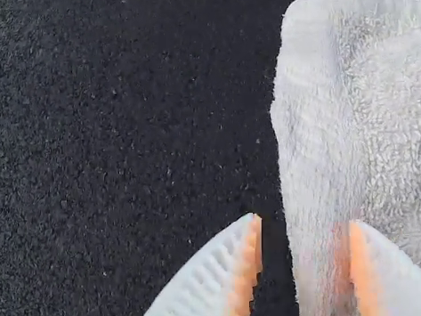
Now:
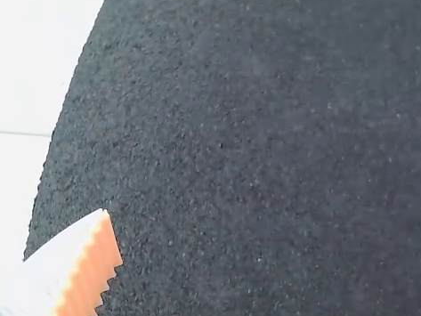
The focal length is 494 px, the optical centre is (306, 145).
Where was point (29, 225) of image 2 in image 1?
out of view
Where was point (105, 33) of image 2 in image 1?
out of view
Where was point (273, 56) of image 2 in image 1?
out of view
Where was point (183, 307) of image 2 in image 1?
out of view
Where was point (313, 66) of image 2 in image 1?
out of view
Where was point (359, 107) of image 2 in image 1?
out of view
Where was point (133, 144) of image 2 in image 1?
out of view
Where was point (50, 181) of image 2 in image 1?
out of view
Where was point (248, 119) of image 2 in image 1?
out of view
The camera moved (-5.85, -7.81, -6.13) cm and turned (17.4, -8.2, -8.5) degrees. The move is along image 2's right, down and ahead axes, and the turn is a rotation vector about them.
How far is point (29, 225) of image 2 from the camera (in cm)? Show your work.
Match in image 1: out of view, so can't triangulate
Depth by eye ≈ 23.7 cm
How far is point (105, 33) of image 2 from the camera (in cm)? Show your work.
Match in image 1: out of view, so can't triangulate
Depth by eye ≈ 30.9 cm
